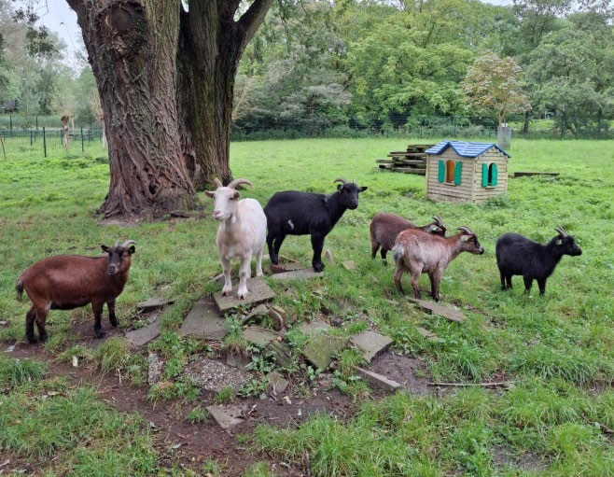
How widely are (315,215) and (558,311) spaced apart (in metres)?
3.34

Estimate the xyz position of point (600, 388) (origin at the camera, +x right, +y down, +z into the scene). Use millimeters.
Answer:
(2757, 1412, 4406)

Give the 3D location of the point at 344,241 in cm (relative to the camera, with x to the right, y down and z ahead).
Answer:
(68, 5, 840)

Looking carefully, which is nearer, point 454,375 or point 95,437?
point 95,437

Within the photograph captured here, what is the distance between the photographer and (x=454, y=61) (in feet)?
138

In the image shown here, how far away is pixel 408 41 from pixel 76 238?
40794 millimetres

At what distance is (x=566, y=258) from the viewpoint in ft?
26.3

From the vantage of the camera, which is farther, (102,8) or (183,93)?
(183,93)

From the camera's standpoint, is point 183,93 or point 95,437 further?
point 183,93

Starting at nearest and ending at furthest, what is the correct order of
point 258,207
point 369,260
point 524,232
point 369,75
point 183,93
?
point 258,207 < point 369,260 < point 524,232 < point 183,93 < point 369,75

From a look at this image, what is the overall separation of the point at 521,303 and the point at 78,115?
163 ft

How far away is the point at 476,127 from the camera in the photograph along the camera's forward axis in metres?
36.3

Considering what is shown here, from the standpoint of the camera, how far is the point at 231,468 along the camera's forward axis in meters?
3.31

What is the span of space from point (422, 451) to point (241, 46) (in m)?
11.4

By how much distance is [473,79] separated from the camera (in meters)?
30.9

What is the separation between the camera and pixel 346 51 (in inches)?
1747

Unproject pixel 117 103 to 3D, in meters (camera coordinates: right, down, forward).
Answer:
(-3.59, -2.56, 8.86)

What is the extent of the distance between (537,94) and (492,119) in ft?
14.4

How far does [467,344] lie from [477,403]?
107 centimetres

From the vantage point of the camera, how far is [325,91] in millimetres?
38625

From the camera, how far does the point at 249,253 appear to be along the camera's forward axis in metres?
5.22

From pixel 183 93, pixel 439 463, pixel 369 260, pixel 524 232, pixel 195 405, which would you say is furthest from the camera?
pixel 183 93

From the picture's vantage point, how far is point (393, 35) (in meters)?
42.7
